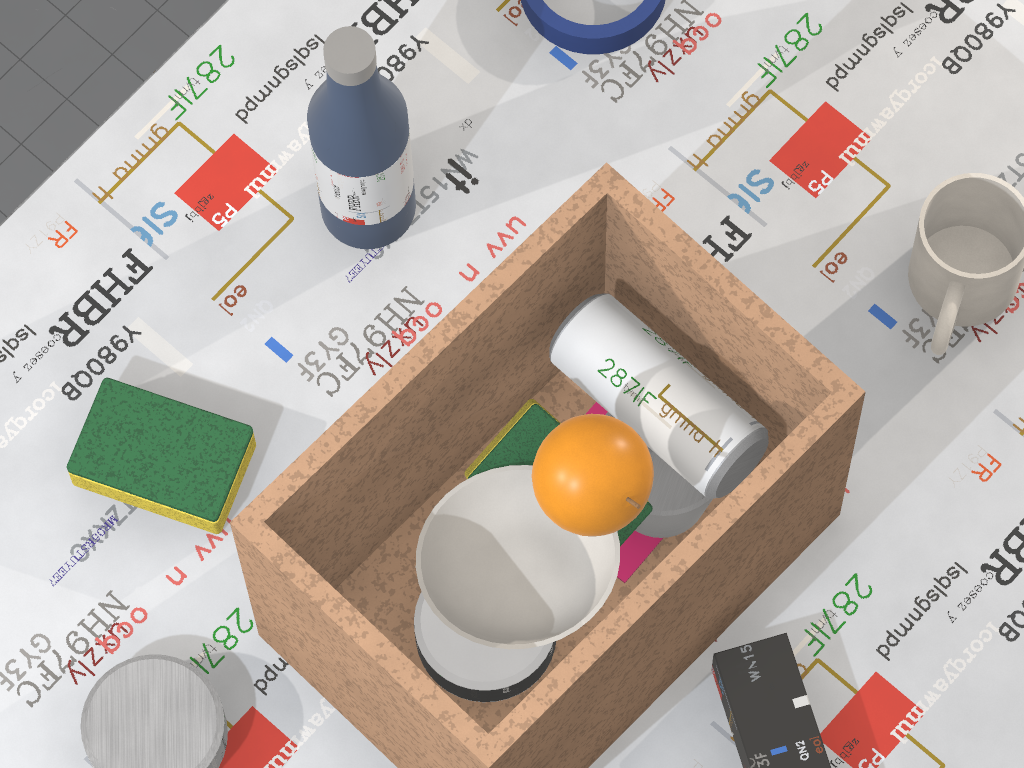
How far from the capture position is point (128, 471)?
239.1 cm

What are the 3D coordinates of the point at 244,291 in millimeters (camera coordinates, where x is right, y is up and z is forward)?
(-167, 58, 2463)

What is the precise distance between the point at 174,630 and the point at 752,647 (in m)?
0.350

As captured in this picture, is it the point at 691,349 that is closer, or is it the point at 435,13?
the point at 691,349

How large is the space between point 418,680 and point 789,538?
0.963 feet

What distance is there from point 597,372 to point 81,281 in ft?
1.190

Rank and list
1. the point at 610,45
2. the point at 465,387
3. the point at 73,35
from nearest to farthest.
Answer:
1. the point at 465,387
2. the point at 610,45
3. the point at 73,35

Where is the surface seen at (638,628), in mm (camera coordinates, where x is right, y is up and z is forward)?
(70, -135, 2178)

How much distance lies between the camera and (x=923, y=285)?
2.425 metres

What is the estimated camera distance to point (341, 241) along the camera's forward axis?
247.3cm

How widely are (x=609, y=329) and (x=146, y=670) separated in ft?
1.122

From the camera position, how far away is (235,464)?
7.846 ft

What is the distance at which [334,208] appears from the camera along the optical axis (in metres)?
2.425

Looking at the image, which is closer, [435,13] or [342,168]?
[342,168]

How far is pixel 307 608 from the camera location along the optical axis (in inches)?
86.35

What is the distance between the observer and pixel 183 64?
2.517 m

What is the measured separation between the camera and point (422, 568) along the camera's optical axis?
2.249m
